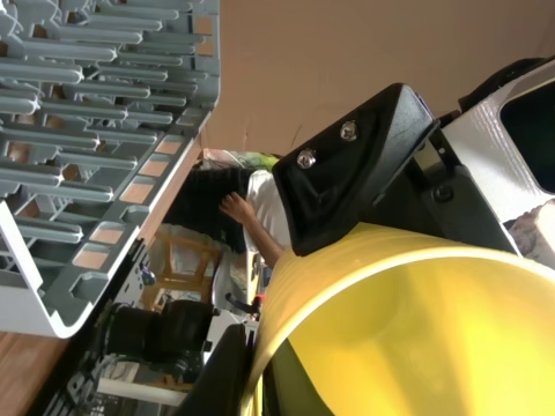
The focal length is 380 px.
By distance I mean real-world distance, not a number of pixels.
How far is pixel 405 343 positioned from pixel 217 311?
1.187 feet

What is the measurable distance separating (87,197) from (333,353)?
26.5cm

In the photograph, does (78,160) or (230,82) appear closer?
(78,160)

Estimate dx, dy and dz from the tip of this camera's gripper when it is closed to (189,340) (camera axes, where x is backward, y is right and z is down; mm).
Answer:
(-348, -100, 125)

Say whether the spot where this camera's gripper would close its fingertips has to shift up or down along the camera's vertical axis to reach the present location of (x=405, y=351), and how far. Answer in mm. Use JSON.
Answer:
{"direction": "down", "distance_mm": 19}

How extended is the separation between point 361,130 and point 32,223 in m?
0.25

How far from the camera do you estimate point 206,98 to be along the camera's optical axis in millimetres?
579

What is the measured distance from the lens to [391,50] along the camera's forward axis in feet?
2.52

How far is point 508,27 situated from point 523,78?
739 millimetres

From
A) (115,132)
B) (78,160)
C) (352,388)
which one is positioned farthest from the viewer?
(115,132)

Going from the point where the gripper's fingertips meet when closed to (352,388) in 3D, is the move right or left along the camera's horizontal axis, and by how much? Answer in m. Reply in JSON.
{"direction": "right", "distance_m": 0.033}

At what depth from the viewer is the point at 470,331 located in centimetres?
11.9

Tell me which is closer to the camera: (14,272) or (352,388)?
(352,388)

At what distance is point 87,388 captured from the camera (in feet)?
1.43

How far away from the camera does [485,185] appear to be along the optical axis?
157 millimetres

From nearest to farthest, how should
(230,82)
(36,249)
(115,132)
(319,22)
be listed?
(36,249), (115,132), (319,22), (230,82)

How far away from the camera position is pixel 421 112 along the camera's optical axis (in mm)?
132

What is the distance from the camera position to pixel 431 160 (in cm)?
15.6

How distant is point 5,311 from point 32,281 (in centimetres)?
4.5

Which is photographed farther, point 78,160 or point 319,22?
point 319,22

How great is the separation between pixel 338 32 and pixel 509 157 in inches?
27.18

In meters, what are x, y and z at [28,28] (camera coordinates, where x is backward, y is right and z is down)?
(-0.294, -0.204, -0.147)

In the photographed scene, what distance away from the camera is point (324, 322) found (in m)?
0.15

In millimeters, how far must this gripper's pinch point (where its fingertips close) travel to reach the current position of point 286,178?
72

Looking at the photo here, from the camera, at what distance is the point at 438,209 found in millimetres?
154

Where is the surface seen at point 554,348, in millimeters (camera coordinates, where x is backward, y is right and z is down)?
(-93, 66, 34)

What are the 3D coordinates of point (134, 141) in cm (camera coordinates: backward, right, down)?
(-41.3, -16.1, -7.5)
